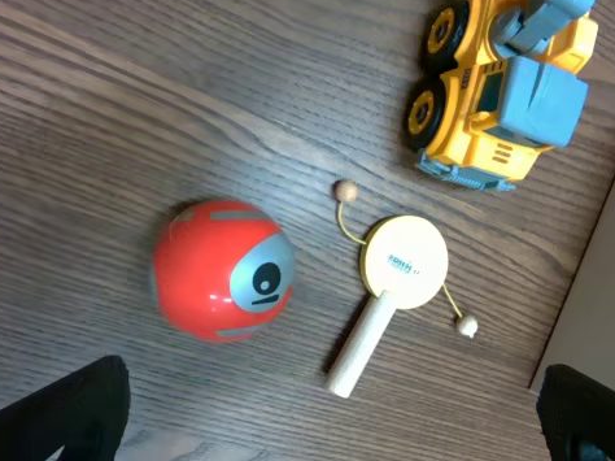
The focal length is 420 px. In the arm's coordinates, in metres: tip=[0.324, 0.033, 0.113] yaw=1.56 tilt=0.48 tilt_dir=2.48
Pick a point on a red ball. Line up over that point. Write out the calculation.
Red ball: at (223, 259)
Spot straight below the gripper: (278, 299)
Offset right in the picture ≈ -0.021 m
Offset up in the picture ≈ 0.018 m
Picture right, in the arm's axes = (cos(yaw), sin(yaw)) = (cos(1.56), sin(1.56)) = (0.011, 1.000)
Picture up, in the arm's axes = (-sin(yaw), cos(yaw)) = (-1.000, 0.011)
Move = offset right × picture right + offset up × picture up = -0.021 × (0.011, 1.000) + 0.018 × (-1.000, 0.011) = (-0.018, -0.021) m
Goal = tip + move = (0.324, 0.033) + (-0.018, -0.021) = (0.306, 0.012) m
Length of the move = √((-0.018)² + (-0.021)²) = 0.028 m
Lined up before moving (within 0.02 m)? 0.028 ≥ 0.02, so no
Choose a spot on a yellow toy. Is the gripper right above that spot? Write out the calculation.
Yellow toy: at (494, 109)
Spot straight below the gripper: (278, 299)
Offset right in the picture ≈ 0.088 m
Offset up in the picture ≈ 0.077 m
Picture right, in the arm's axes = (cos(yaw), sin(yaw)) = (cos(1.56), sin(1.56)) = (0.011, 1.000)
Picture up, in the arm's axes = (-sin(yaw), cos(yaw)) = (-1.000, 0.011)
Move = offset right × picture right + offset up × picture up = 0.088 × (0.011, 1.000) + 0.077 × (-1.000, 0.011) = (-0.076, 0.089) m
Goal = tip + move = (0.324, 0.033) + (-0.076, 0.089) = (0.248, 0.122) m
Length of the move = √((-0.076)² + 0.089²) = 0.117 m
Lined up (within 0.02 m)? 0.117 ≥ 0.02, so no
